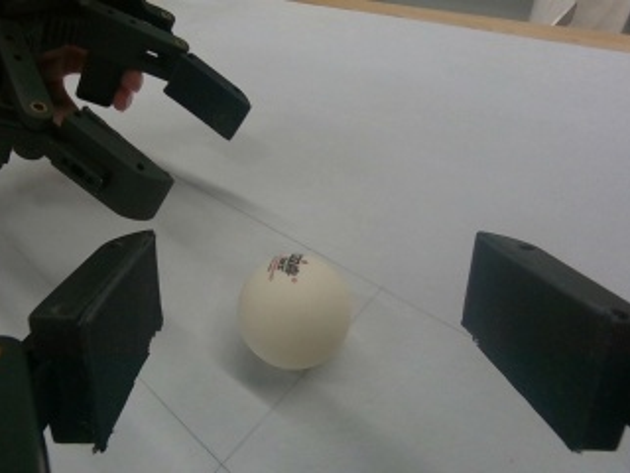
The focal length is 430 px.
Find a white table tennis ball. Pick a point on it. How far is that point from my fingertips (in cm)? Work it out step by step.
Where the fingertips would meet: at (306, 269), depth: about 11.2 cm
White table tennis ball: at (296, 306), depth: about 13.3 cm
Ahead = object depth - fingertip depth = 13.3 - 11.2 = 2.1 cm
Right of the fingertips: about -0.1 cm
Down from the fingertips: about 1.3 cm
Distance = sqrt(ahead^2 + right^2 + down^2) = sqrt(2.1^2 + (-0.1)^2 + 1.3^2) = 2.5 cm
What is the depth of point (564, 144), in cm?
24.4
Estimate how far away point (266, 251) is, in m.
0.20
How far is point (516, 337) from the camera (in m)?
0.08
